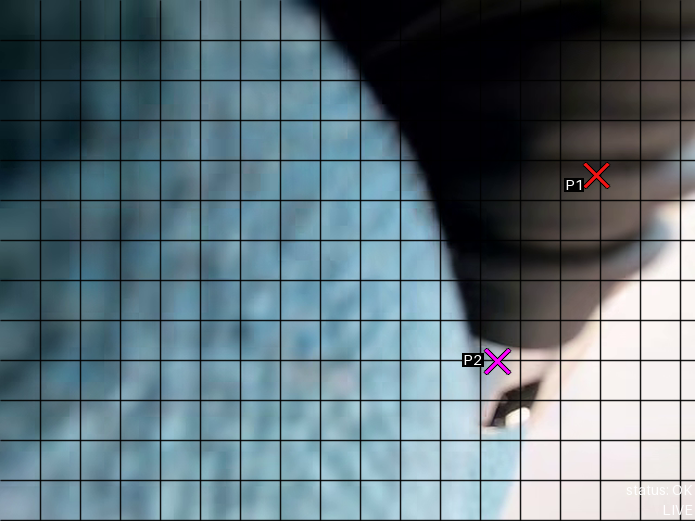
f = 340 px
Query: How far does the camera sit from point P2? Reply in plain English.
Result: I'd estimate 0.113 meters.
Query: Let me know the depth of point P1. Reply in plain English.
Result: Depth: 0.073 meters.
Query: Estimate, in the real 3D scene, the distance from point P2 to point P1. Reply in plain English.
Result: It's about 0.064 meters.
